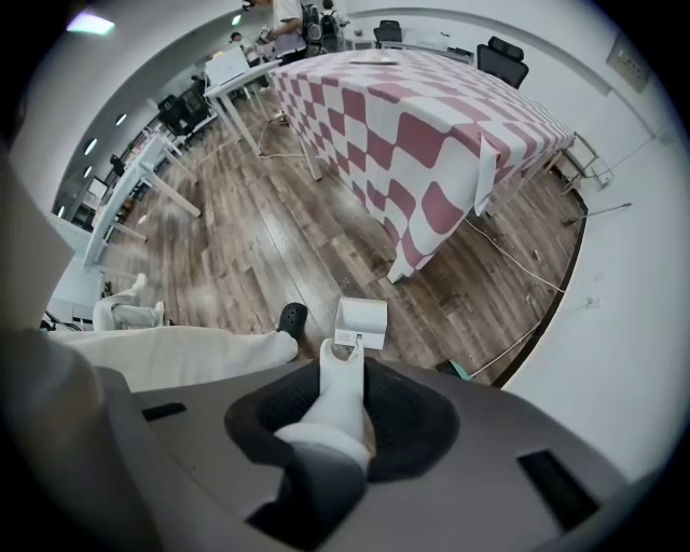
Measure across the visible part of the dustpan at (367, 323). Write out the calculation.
True size ≈ 24.8 cm
Edge pixels: (335, 319), (386, 326)
Apparent size = √((386 − 335)² + (326 − 319)²) = 51 px
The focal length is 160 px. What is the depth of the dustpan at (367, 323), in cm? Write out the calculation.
Distance from the camera = focal length × true size / apparent size = 160 × 24.8 / 51 = 77.8 cm
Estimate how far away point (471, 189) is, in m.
0.157
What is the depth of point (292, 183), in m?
1.092
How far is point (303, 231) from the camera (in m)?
0.966
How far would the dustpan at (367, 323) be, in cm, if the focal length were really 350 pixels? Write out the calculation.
Distance from the camera = focal length × true size / apparent size = 350 × 24.8 / 51 = 170.2 cm
